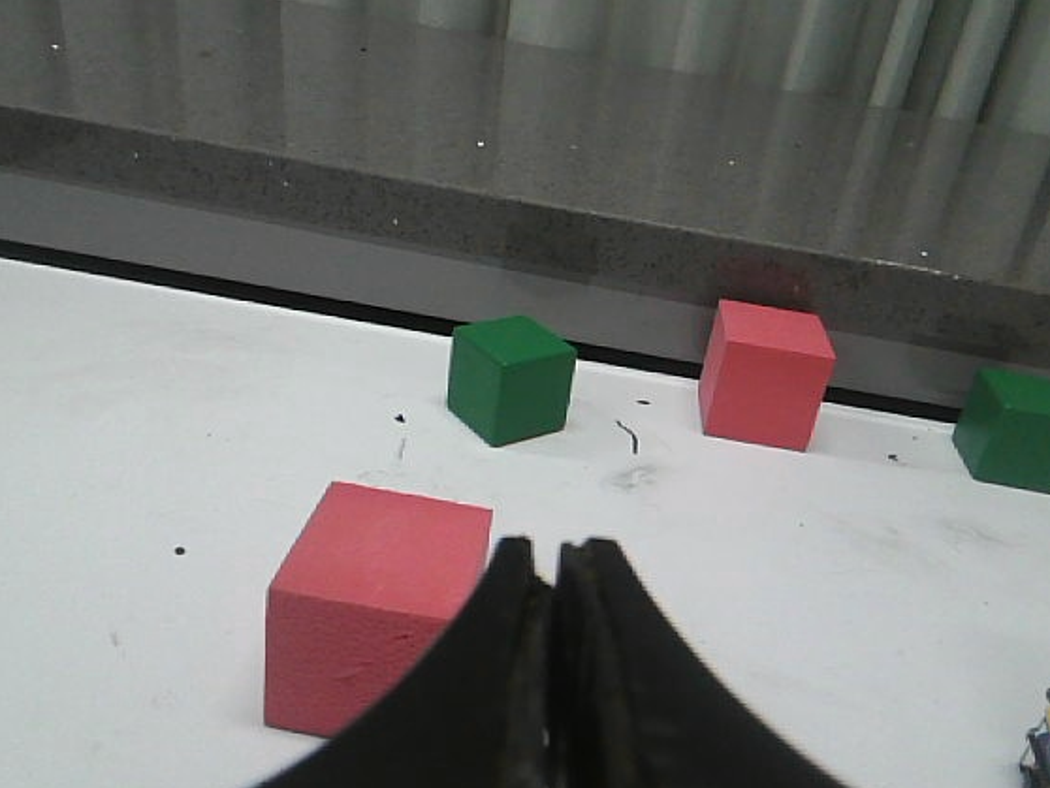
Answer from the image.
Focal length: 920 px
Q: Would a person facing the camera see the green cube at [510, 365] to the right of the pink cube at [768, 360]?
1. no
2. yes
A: 2
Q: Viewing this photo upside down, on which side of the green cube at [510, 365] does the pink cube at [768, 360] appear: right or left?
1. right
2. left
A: 2
